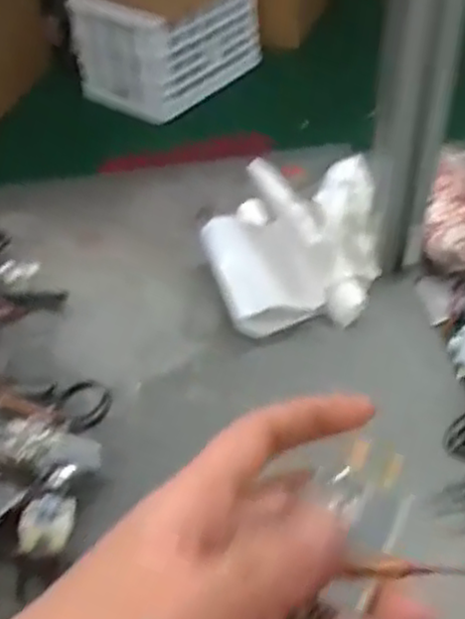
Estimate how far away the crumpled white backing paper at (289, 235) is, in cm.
59.9
